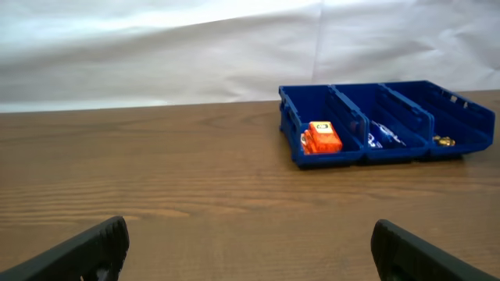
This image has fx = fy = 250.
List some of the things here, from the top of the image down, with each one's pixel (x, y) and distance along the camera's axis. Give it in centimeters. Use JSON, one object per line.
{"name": "blue plastic bin", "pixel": [378, 104], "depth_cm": 47.2}
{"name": "blue plastic bin", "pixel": [299, 105], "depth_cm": 48.2}
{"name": "blue plastic bin", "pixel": [470, 124], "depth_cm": 39.5}
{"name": "blue candy wrapper", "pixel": [380, 134], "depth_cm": 41.5}
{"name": "orange packet", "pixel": [324, 136], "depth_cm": 38.6}
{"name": "gold wrapped candy", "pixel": [447, 141], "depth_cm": 42.0}
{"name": "blue candy wrapper", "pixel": [373, 143], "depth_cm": 40.9}
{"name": "orange packet", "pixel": [312, 148], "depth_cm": 38.8}

